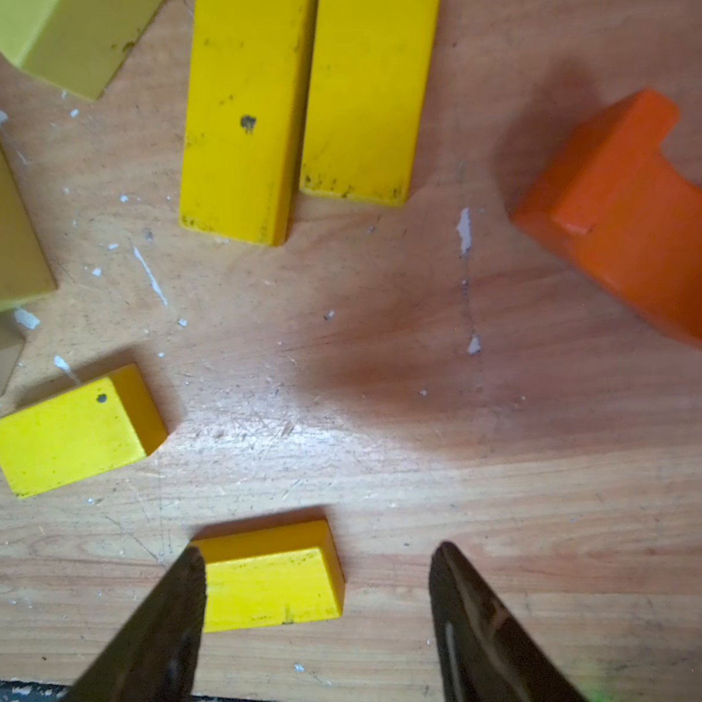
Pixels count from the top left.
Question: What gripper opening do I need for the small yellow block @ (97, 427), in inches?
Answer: 1.2

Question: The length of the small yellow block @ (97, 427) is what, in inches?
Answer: 2.4

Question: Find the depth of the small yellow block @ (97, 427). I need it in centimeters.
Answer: 13.7

